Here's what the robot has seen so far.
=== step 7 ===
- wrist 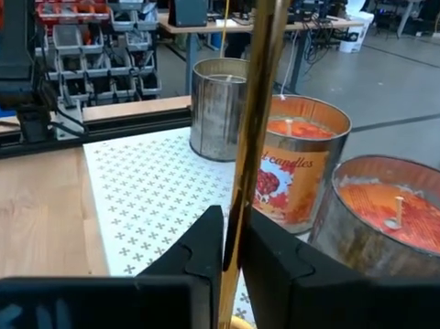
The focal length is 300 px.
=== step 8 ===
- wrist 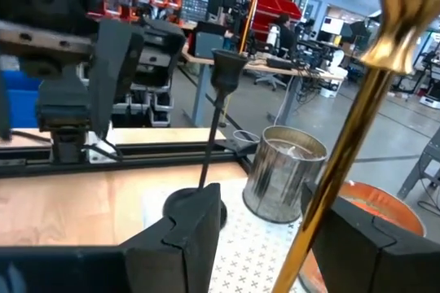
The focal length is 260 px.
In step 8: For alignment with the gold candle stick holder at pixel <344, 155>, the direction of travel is right.
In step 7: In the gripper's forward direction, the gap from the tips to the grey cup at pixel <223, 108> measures 187 millimeters.
